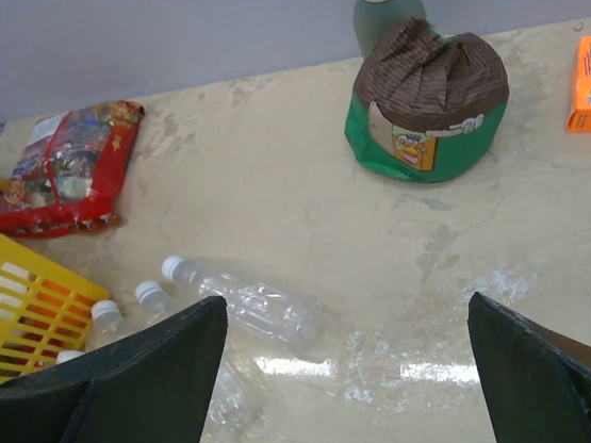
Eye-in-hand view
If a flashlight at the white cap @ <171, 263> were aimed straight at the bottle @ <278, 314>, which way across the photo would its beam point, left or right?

right

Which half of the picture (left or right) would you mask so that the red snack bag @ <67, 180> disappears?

left

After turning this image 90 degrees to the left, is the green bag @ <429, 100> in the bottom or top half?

top

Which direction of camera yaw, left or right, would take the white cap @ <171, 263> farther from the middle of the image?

right

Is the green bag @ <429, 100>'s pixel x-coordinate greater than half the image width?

yes

